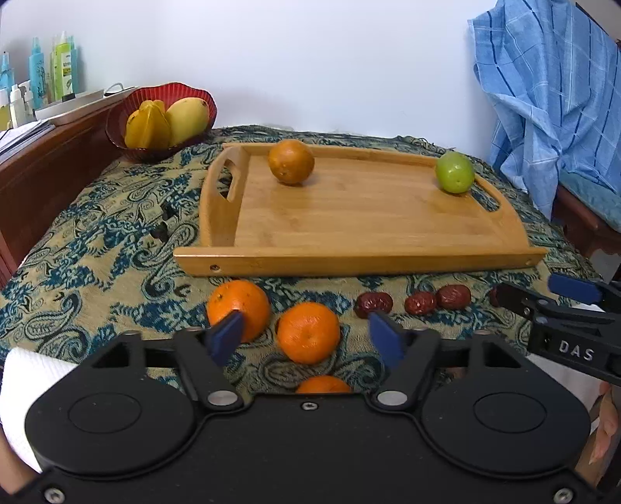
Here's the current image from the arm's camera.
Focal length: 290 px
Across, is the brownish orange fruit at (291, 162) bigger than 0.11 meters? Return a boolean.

False

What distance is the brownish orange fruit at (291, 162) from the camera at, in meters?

Approximately 0.313 meters.

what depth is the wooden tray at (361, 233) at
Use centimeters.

Close to 27.3 centimeters.

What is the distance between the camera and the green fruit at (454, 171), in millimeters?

The green fruit at (454, 171) sits about 342 millimeters away.

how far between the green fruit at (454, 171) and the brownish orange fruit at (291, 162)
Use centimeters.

About 21.4 centimeters, straight-line.

